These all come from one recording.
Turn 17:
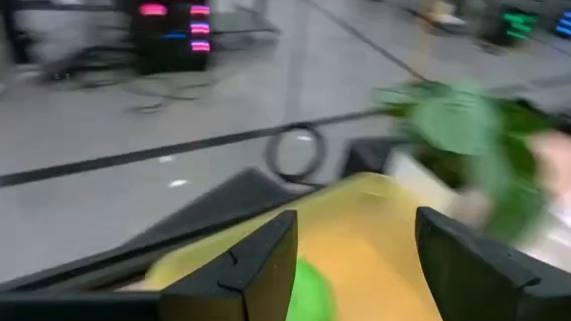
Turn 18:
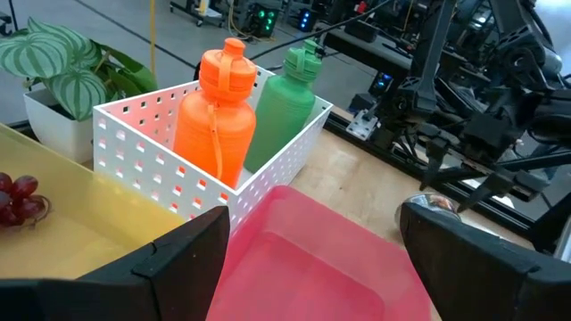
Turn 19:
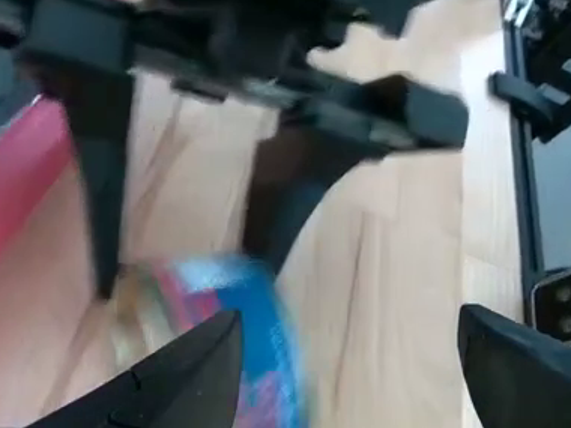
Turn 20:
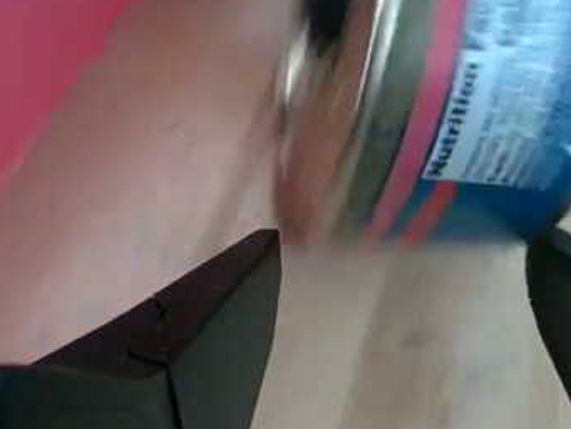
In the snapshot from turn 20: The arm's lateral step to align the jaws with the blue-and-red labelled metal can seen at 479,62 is 0.3 in to the right.
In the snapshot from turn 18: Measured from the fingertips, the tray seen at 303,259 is 9.6 in away.
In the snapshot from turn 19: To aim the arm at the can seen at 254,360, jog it 1.0 in to the left and 1.1 in down.
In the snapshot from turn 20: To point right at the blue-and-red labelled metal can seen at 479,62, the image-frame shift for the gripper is up.
